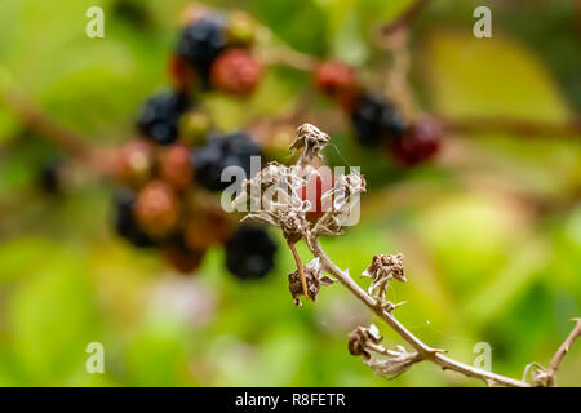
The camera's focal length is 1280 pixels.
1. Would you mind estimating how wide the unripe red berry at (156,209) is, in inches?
0.5
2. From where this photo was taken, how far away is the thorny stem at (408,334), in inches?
9.4
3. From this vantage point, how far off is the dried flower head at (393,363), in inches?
9.6
